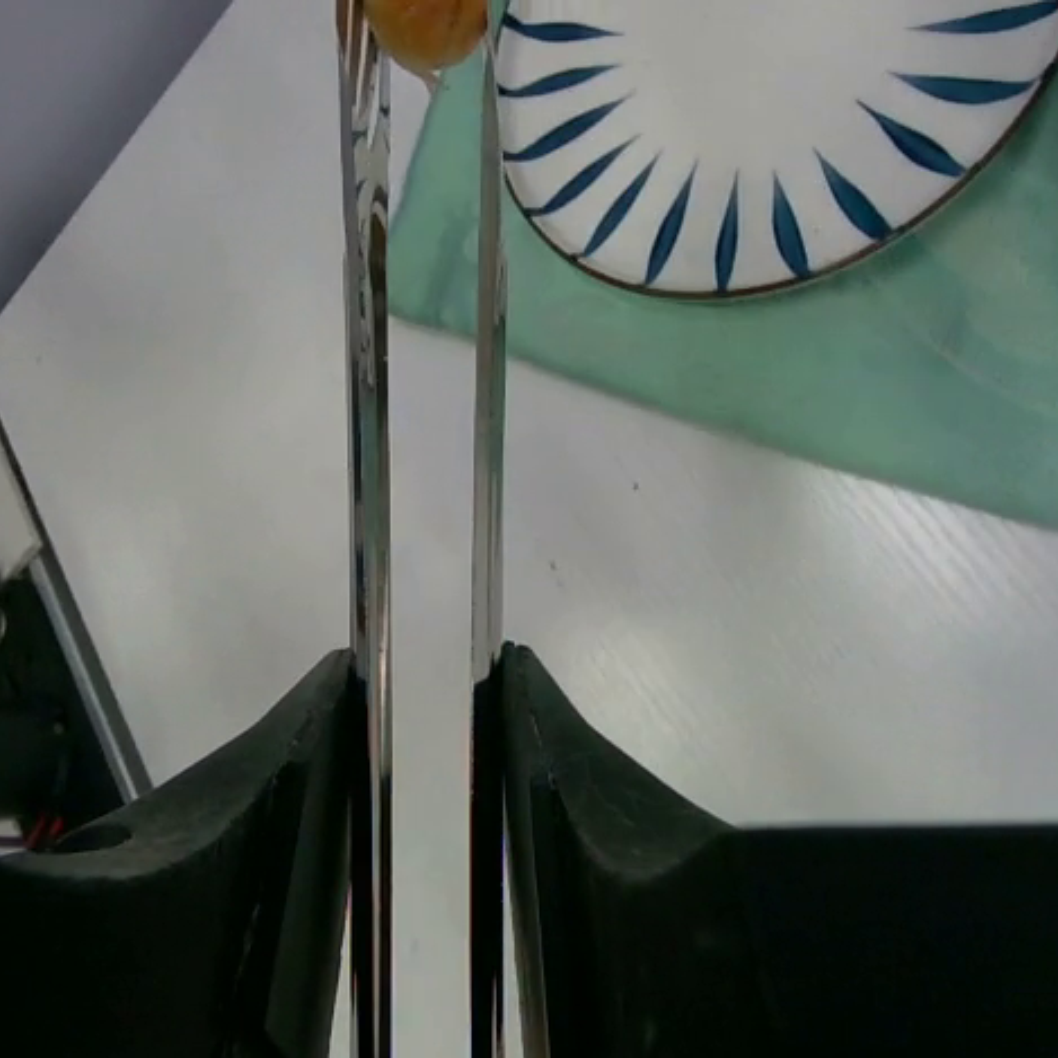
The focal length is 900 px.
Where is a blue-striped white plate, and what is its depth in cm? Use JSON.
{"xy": [754, 113], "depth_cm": 31.0}
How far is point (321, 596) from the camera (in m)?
0.403
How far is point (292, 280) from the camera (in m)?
0.425
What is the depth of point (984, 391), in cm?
27.2
